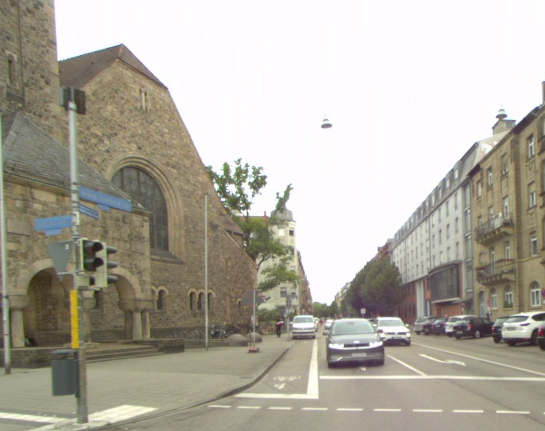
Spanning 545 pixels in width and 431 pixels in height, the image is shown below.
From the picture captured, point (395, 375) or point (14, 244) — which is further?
point (14, 244)

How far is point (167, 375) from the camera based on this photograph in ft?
48.3

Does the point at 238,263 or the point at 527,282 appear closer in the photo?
the point at 527,282

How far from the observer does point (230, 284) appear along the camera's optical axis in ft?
142

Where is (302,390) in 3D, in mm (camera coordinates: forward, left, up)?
(11299, -738, -4341)

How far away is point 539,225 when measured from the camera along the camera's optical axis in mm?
31068

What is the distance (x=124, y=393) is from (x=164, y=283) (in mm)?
23432

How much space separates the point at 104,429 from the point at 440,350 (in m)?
18.1

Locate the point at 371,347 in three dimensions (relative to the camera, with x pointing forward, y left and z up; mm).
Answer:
(14988, -3331, -4351)

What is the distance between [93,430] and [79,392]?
2.42ft

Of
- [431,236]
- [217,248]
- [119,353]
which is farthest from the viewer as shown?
[431,236]

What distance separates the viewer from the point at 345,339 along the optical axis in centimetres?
1512

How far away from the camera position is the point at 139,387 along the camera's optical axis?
41.4ft

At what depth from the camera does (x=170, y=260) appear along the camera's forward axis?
118 feet

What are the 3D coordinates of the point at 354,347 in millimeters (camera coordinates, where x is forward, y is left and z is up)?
(14190, -2606, -4081)

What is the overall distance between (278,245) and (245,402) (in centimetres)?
5694

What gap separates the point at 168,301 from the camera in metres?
35.0

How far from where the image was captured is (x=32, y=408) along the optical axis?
10.6 m

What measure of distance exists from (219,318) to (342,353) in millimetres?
26542

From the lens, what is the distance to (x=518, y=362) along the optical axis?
1456cm

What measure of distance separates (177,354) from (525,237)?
26467 mm

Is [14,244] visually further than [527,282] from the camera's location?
No

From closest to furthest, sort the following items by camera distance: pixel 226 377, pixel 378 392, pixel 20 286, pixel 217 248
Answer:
pixel 378 392
pixel 226 377
pixel 20 286
pixel 217 248
